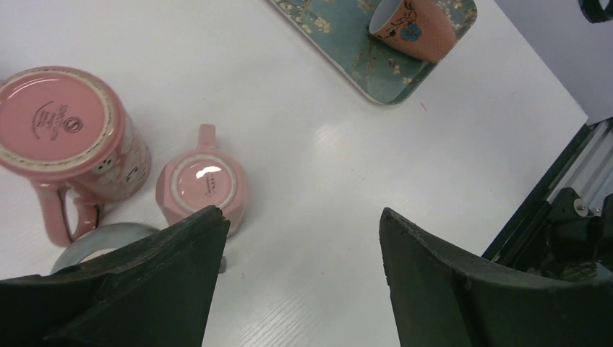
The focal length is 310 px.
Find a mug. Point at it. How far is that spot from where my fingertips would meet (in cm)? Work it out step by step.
Where the fingertips would meet: pixel (300, 211), depth: about 14.9 cm
Mug: pixel (73, 146), depth: about 21.5 cm
Forward = object depth - fingertip depth = 21.5 - 14.9 = 6.6 cm
Right of the fingertips: about -16.0 cm
Down from the fingertips: about -3.8 cm
Distance = sqrt(forward^2 + right^2 + down^2) = sqrt(6.6^2 + (-16.0)^2 + (-3.8)^2) = 17.7 cm
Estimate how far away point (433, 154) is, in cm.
44.8
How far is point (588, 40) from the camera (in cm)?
54.6
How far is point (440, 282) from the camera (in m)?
0.077
